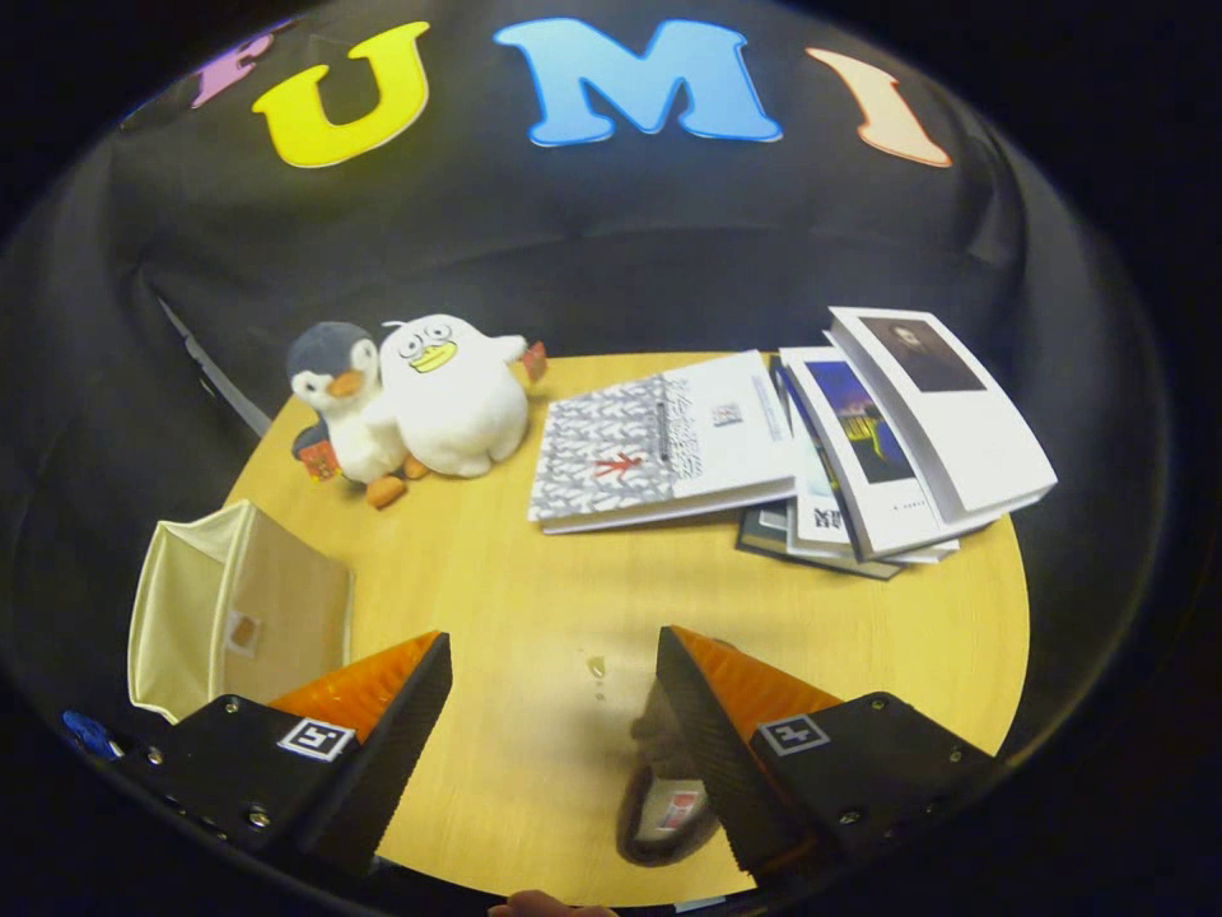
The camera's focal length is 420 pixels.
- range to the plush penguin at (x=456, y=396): 40.9 cm
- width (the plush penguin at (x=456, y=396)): 15.1 cm
